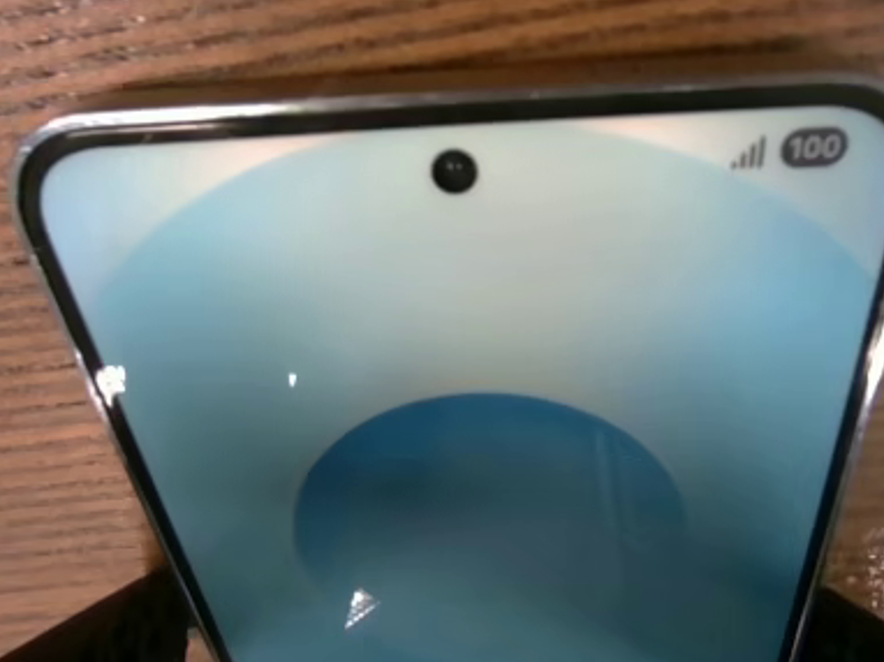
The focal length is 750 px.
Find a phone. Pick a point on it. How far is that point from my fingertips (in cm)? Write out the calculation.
Where the fingertips would meet: pixel (486, 619), depth ≈ 9.5 cm
Phone: pixel (480, 320), depth ≈ 6.4 cm
Forward = object depth - fingertip depth = 6.4 - 9.5 = -3.1 cm
Right of the fingertips ≈ 0.0 cm
Down from the fingertips ≈ -3.7 cm
Straight-line distance = sqrt(forward^2 + right^2 + down^2) = sqrt((-3.1)^2 + 0.0^2 + (-3.7)^2) = 4.8 cm
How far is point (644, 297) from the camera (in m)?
0.062
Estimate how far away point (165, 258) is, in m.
0.062
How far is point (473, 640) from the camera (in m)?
0.086
